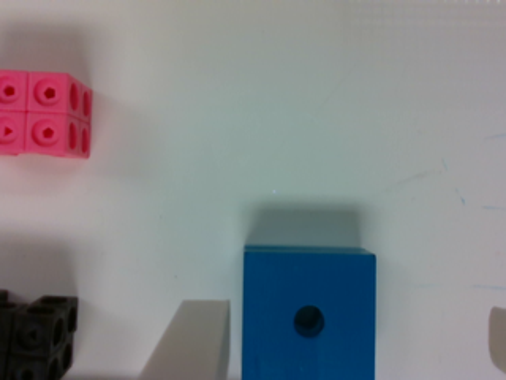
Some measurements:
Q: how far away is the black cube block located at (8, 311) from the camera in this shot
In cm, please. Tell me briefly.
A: It's roughly 23.0 cm from the lens.
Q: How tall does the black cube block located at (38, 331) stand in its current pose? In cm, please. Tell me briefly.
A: Its top is 3.6 cm up.
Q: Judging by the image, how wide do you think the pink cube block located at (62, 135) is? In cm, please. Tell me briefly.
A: It's about 1.9 cm across.
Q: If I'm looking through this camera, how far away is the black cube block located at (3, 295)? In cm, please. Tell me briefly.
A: I'd estimate 25.7 cm.
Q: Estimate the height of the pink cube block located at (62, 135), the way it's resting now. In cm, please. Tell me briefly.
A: It's 3.5 cm tall.
